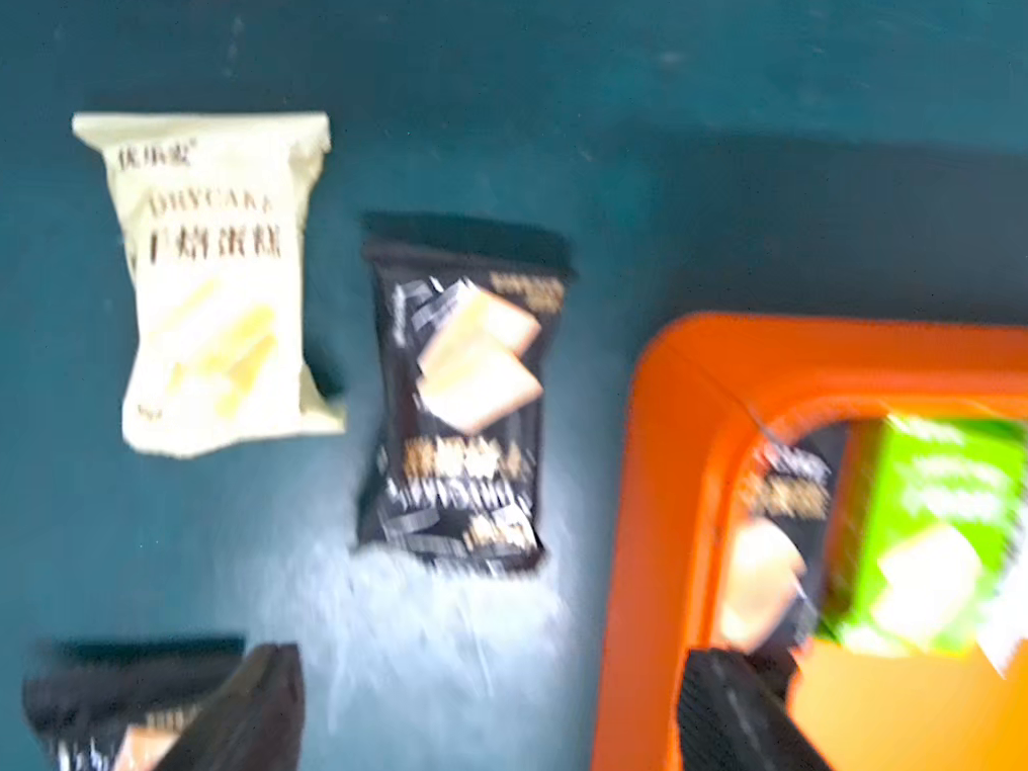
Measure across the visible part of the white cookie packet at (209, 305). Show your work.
Real size ≈ 7.0 cm
Endpoints: (200, 116), (216, 448)
Size in the image = √((216 - 200)² + (448 - 116)²) = 332 px
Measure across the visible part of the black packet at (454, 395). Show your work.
Real size ≈ 7.3 cm
Endpoints: (438, 564), (468, 253)
Size in the image = √((468 - 438)² + (564 - 253)²) = 312 px
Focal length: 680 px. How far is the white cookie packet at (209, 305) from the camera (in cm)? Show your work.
Depth = focal length × real size / size in the image = 680 × 7.0 / 332 = 14.3 cm
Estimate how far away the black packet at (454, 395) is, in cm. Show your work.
Depth = focal length × real size / size in the image = 680 × 7.3 / 312 = 15.9 cm
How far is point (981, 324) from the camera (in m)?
0.188
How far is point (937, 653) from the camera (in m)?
0.205
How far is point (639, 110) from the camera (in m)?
0.168
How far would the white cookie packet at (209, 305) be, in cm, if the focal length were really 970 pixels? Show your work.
Depth = focal length × real size / size in the image = 970 × 7.0 / 332 = 20.5 cm
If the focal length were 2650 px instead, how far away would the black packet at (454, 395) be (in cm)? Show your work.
Depth = focal length × real size / size in the image = 2650 × 7.3 / 312 = 62.0 cm
